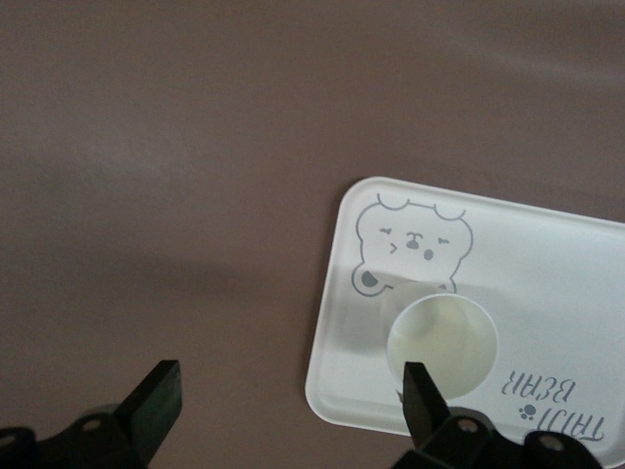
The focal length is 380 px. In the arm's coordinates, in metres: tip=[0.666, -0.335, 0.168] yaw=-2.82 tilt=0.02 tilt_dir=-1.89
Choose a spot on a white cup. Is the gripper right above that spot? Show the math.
White cup: at (437, 327)
Spot straight below the gripper: (301, 294)
Offset right in the picture ≈ 0.117 m
Offset up in the picture ≈ -0.029 m
Picture right, in the arm's axes = (cos(yaw), sin(yaw)) = (cos(-2.82), sin(-2.82)) = (-0.949, -0.316)
Picture up, in the arm's axes = (-sin(yaw), cos(yaw)) = (0.316, -0.949)
Move = offset right * picture right + offset up * picture up = 0.117 * (-0.949, -0.316) + (-0.029) * (0.316, -0.949) = (-0.120, -0.009) m
Target = tip + move = (0.666, -0.335) + (-0.120, -0.009) = (0.546, -0.344) m
Distance to move = sqrt((-0.120)^2 + (-0.009)^2) = 0.120 m
Lined up (within 0.02 m)? 0.120 >= 0.02, so no
